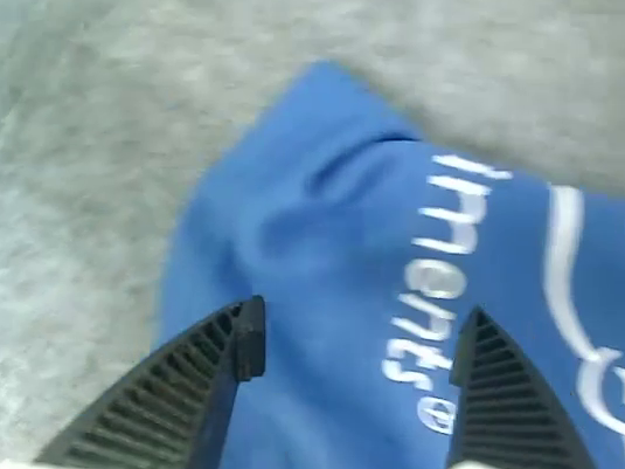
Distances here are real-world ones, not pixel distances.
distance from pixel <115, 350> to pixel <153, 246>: 3.9 cm
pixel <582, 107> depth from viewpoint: 15.6 cm
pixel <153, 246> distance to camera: 17.6 cm
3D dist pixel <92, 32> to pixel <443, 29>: 11.2 cm
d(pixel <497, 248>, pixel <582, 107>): 4.8 cm
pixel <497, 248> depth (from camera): 15.9 cm
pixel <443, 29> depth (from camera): 15.9 cm
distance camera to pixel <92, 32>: 17.0 cm
